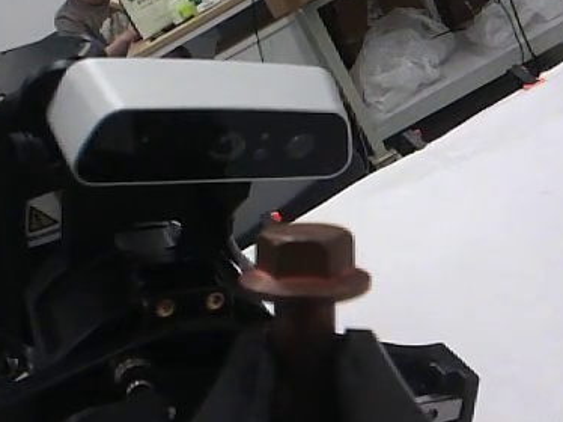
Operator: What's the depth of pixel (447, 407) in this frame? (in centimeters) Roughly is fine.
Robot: around 17 cm
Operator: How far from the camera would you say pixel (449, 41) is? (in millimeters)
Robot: around 2578 mm
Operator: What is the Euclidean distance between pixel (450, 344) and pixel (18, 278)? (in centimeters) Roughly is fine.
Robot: around 32 cm
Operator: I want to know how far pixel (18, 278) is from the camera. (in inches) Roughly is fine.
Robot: around 8 in
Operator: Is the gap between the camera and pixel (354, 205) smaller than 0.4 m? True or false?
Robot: false
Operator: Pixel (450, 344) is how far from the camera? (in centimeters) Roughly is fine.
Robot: around 45 cm
